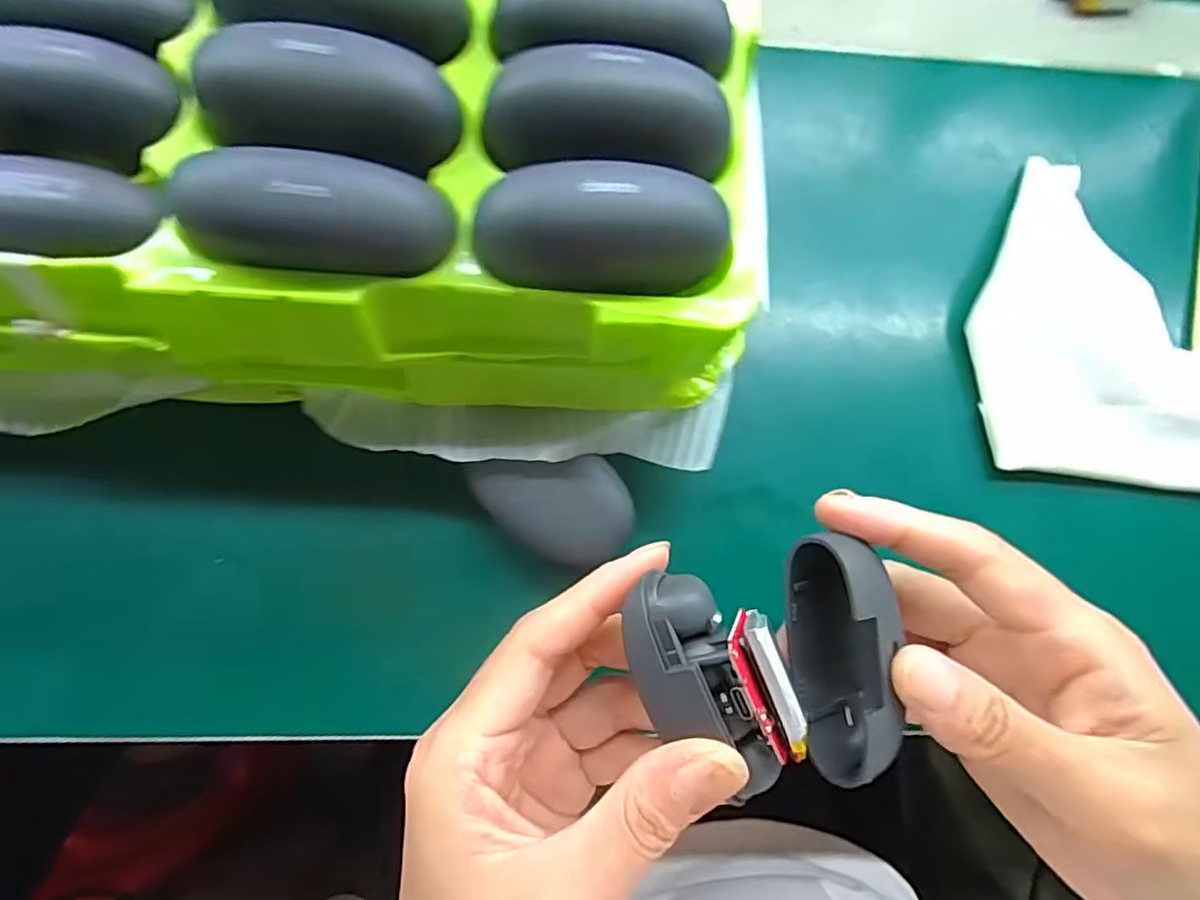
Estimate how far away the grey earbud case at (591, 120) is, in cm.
16.3
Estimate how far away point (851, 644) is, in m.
0.17
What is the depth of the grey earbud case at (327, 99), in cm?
15.6
